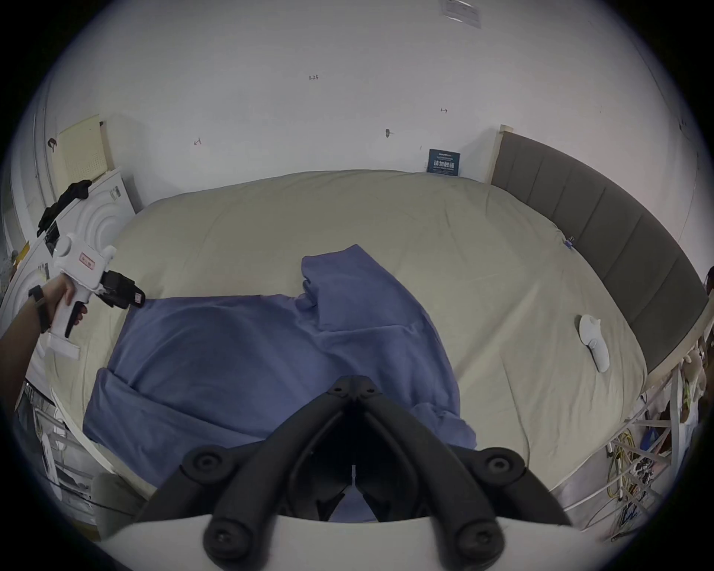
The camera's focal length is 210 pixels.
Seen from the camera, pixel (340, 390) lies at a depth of 0.088 meters.
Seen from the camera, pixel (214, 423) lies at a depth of 0.189 meters.
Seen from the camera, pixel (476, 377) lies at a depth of 0.246 meters.
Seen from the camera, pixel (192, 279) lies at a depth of 0.367 meters.
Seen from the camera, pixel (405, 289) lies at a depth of 0.335 meters.
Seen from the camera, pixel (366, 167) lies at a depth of 0.937 meters.
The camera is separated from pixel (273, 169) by 0.897 meters.
